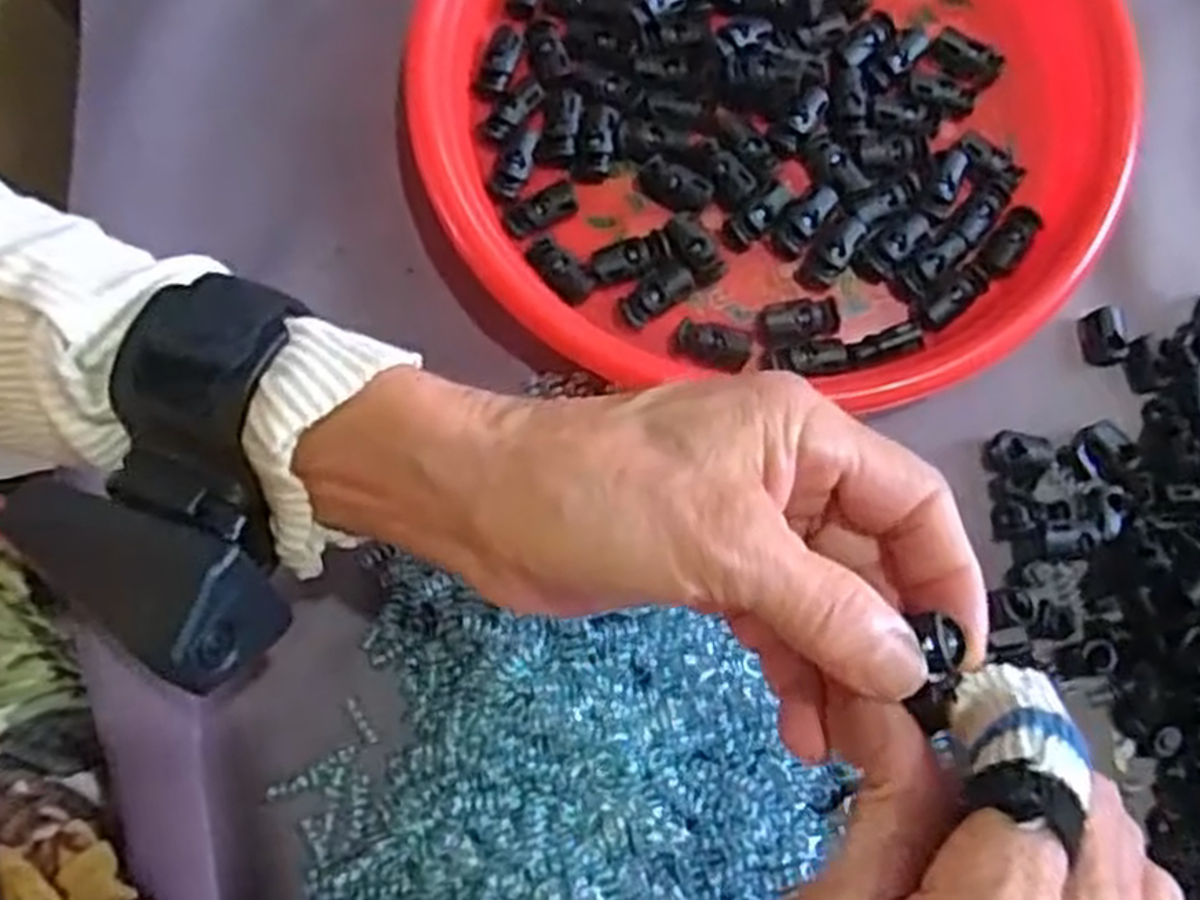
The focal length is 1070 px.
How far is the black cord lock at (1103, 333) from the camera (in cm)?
38.4
